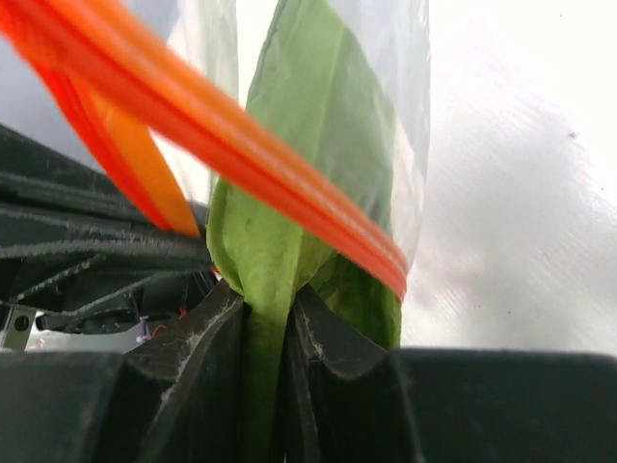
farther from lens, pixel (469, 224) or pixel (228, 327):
Pixel (469, 224)
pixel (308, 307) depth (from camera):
0.105 m
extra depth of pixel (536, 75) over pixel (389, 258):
0.112 m
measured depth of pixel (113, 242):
0.118 m
